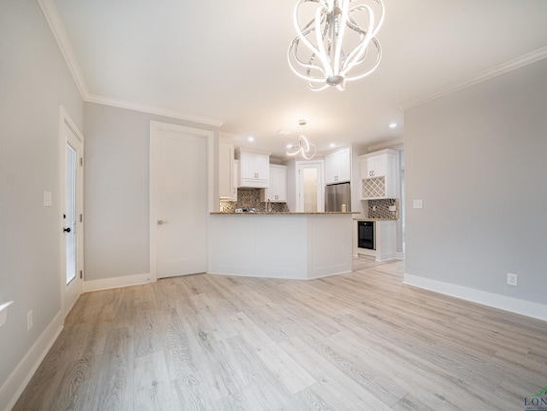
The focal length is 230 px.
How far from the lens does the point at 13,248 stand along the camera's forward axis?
1.40 m

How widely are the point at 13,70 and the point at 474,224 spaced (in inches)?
165

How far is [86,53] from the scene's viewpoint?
91.5 inches

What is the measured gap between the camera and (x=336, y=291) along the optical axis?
9.81ft

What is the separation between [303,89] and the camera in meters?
2.97

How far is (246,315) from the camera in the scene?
2.33 metres

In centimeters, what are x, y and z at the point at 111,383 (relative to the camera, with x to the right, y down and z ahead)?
(-98, 108, 144)

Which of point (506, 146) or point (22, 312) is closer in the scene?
point (22, 312)

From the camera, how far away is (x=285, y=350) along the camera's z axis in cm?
173

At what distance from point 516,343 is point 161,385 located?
2.64 meters

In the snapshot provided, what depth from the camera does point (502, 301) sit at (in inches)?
94.8

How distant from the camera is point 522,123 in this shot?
2301 mm

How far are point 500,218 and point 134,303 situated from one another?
4.19m

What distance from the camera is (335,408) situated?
1215 millimetres

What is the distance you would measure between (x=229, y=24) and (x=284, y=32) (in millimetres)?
466

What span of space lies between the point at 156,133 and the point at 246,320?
2.97 metres

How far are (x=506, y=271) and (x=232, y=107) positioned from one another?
156 inches

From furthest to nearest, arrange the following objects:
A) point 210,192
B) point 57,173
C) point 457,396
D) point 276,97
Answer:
point 210,192 > point 276,97 > point 57,173 > point 457,396

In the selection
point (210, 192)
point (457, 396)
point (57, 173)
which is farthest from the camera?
point (210, 192)

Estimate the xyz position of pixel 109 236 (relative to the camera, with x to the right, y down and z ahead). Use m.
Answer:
(-2.23, 0.42, 3.22)

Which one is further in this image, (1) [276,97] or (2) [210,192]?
(2) [210,192]

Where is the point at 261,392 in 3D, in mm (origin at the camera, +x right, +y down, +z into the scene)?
(-70, 1084, 1346)

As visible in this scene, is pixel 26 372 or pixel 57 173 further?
pixel 57 173
